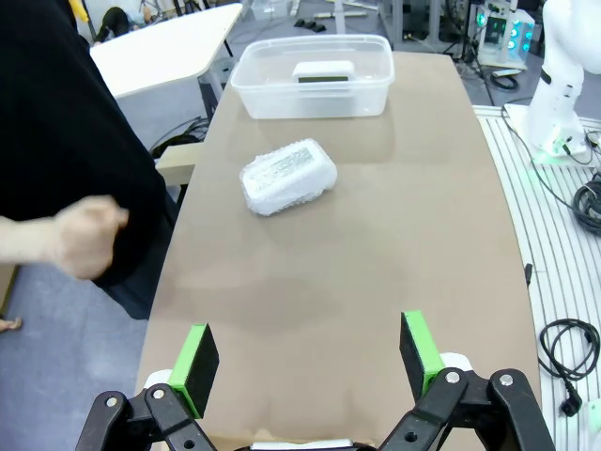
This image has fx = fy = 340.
### length the squat wrapped clock at x=286, y=176 please
I need it in centimeters.
I'd say 15.2 cm.

### What width must the gripper clear to close on the squat wrapped clock at x=286, y=176 (centimeters)?
Something like 10.0 cm.

### At what distance from the camera does the bare white clock at x=323, y=70 appear (centimeters)?
67.6 cm, roughly.

